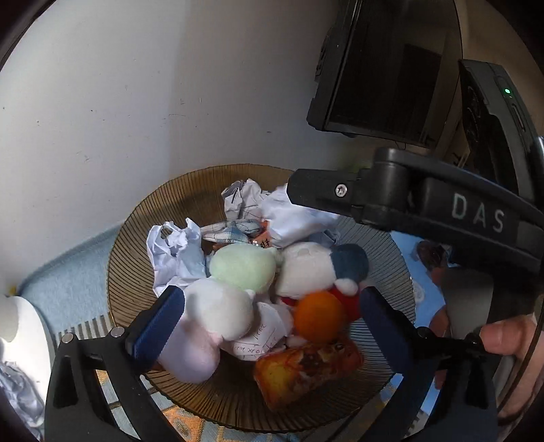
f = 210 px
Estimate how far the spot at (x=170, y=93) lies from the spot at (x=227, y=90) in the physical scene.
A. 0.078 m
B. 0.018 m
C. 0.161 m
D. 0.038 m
A
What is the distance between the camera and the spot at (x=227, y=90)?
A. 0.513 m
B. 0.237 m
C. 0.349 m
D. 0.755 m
B
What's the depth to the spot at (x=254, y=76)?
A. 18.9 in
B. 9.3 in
B
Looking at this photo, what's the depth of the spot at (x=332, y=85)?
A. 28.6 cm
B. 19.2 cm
B
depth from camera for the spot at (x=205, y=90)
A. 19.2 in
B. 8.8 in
B
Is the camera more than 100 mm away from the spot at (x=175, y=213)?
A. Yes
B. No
A
